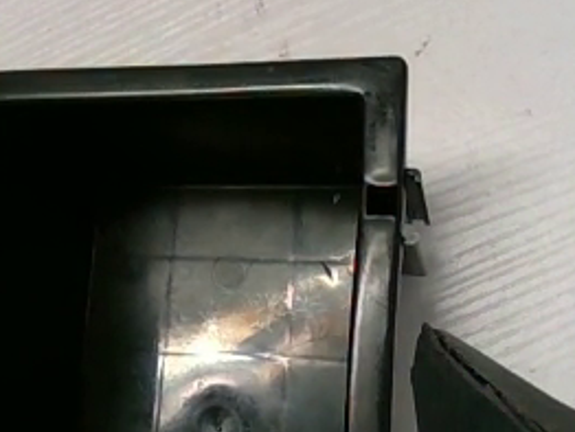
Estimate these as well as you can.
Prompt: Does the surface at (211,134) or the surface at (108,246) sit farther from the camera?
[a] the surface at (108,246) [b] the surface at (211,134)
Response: a

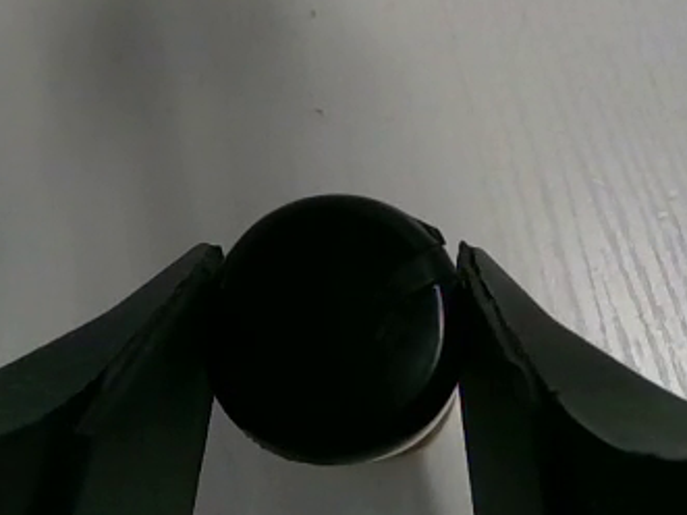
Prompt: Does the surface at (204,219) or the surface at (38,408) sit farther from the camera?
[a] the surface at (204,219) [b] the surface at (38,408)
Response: a

